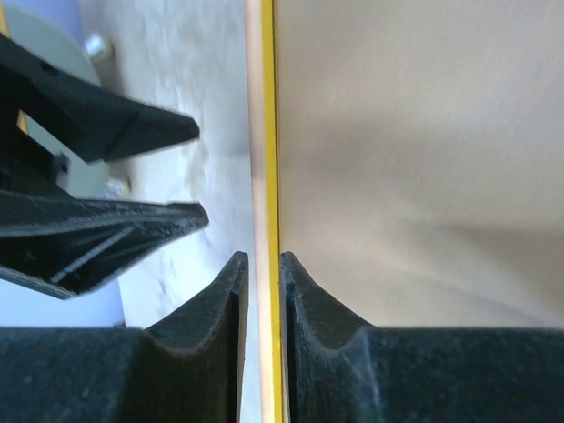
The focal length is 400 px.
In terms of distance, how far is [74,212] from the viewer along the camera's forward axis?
161 millimetres

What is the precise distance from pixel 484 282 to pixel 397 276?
3.7 centimetres

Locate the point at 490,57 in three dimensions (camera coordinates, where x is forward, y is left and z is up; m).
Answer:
(0.135, -0.070, 0.052)

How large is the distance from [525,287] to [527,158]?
0.145ft

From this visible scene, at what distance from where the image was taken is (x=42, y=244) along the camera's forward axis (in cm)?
17.6

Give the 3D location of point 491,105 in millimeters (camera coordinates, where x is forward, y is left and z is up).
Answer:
(138, -72, 36)

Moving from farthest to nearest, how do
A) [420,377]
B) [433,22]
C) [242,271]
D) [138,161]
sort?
[138,161] → [433,22] → [242,271] → [420,377]

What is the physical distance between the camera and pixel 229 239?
302 mm

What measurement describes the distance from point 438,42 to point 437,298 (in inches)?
3.95

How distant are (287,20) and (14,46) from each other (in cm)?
13.3

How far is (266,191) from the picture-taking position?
0.780 ft

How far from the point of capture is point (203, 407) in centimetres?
5.8

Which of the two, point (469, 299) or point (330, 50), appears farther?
point (330, 50)

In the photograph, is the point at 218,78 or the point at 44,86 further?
the point at 218,78

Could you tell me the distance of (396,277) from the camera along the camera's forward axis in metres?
0.178

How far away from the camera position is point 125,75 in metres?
0.407

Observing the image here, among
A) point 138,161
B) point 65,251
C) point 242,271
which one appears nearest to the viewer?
point 242,271

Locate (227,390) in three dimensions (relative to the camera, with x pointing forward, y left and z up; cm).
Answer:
(7.4, 1.0, -3.4)

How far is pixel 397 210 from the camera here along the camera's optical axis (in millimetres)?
171

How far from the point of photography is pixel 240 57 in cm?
24.8

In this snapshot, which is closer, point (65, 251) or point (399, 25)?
point (399, 25)

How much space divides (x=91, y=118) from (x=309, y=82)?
0.379ft

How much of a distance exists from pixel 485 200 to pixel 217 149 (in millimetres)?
195
